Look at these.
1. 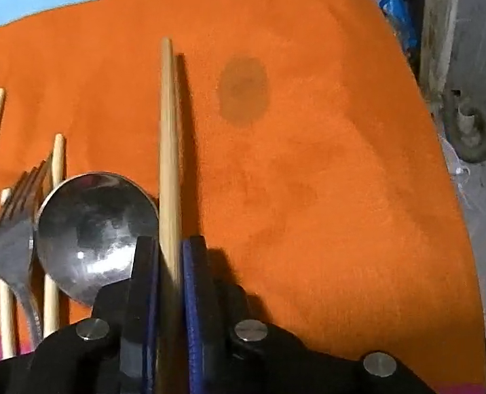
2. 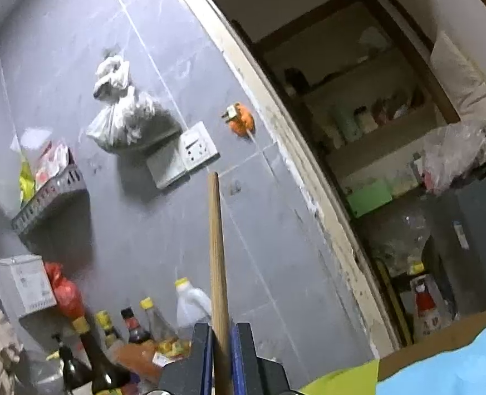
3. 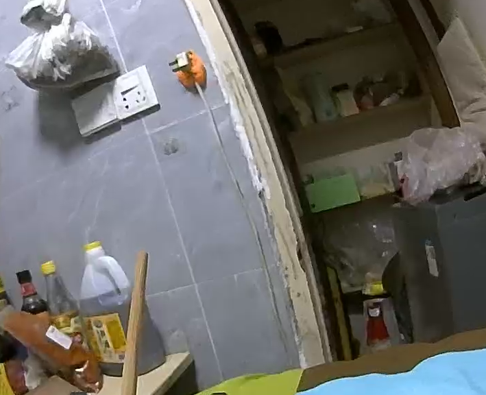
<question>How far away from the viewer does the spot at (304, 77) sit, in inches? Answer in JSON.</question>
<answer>{"answer_in": 79.3}</answer>
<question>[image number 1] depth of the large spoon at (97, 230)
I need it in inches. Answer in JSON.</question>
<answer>{"answer_in": 5.0}</answer>
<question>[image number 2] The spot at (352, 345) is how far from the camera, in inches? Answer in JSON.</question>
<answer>{"answer_in": 25.7}</answer>
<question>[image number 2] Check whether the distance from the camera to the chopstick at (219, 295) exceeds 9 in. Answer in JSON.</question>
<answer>{"answer": false}</answer>
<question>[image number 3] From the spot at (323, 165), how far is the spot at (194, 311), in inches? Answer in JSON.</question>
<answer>{"answer_in": 54.8}</answer>
